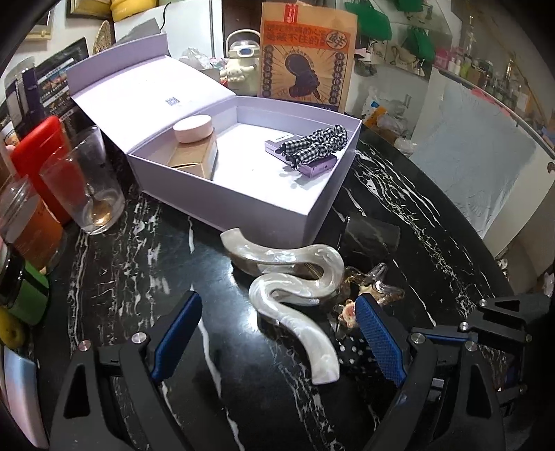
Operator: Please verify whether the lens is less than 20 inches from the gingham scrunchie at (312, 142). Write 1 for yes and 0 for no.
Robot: 1
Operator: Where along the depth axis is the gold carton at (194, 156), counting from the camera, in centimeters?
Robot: 21 centimeters.
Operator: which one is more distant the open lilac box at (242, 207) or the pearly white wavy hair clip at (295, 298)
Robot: The open lilac box.
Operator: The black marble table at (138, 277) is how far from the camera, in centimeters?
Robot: 16 centimeters.
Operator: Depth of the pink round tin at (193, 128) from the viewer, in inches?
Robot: 8 inches.
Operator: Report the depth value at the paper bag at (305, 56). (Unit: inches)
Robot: 10 inches.
